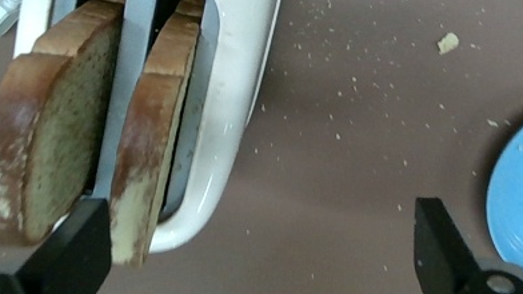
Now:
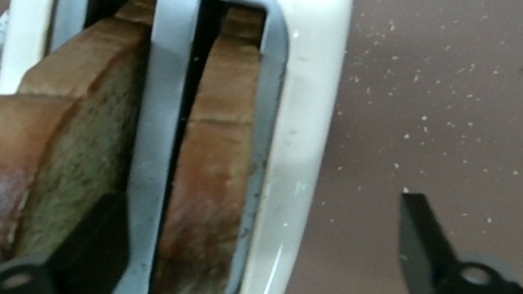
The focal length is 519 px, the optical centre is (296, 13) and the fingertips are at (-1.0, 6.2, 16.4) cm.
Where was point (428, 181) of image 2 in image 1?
[356, 130]
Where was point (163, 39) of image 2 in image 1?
[132, 16]
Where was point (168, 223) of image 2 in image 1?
[123, 134]
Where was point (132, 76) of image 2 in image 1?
[110, 42]
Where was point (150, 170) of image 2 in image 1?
[122, 107]
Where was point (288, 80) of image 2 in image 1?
[219, 48]
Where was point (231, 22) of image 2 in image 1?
[184, 3]
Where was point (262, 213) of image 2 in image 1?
[200, 139]
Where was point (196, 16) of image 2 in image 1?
[155, 1]
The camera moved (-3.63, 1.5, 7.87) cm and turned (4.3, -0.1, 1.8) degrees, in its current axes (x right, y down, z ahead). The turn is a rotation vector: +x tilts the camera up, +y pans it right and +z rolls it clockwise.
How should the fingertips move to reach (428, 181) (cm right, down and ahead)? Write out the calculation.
Match in image 1: (356, 130)
Lens distortion: small
Corrected for the turn = (356, 130) rotated by (-4.3, 0.1, -1.8) degrees = (362, 170)
Parallax in x = 362 - 428 = -66 px
Pixels from centre = 362 - 296 = 66 px
Depth = (focal length × move right - pixels from centre × move ahead) / parallax = (519 × (-3.63) - 66 × 7.87) / (-66) = (-1883.97 - 519.42) / (-66) = -2403.39 / (-66) = 36.4 cm
Right of the camera = (x - centre x) × depth / focal length = (428 - 296) × 36.4 / 519 = 9.3 cm
Down from the camera = (y - centre y) × depth / focal length = (181 - 13) × 36.4 / 519 = 11.8 cm
Offset = (right, down, depth) - fingertips = (9.3, 11.8, 36.4) - (-1.0, 6.2, 16.4) = (10.3, 5.6, 20.0) cm
Between the fingers? no
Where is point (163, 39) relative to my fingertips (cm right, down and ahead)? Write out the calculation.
Match in image 1: (132, 16)
Lens distortion: small
Corrected for the turn = (132, 16) rotated by (-4.3, 0.1, -1.8) degrees = (133, 60)
Parallax in x = 133 - 163 = -30 px
Pixels from centre = 133 - 296 = -163 px
Depth = (focal length × move right - pixels from centre × move ahead) / parallax = (519 × (-3.63) - (-163) × 7.87) / (-30) = (-1883.97 - (-1282.81)) / (-30) = -601.16 / (-30) = 20.0 cm
Right of the camera = (x - centre x) × depth / focal length = (163 - 296) × 20.0 / 519 = -5.1 cm
Down from the camera = (y - centre y) × depth / focal length = (39 - 13) × 20.0 / 519 = 1.0 cm
Offset = (right, down, depth) - fingertips = (-5.1, 1.0, 20.0) - (-1.0, 6.2, 16.4) = (-4.1, -5.2, 3.6) cm
Between the fingers? no
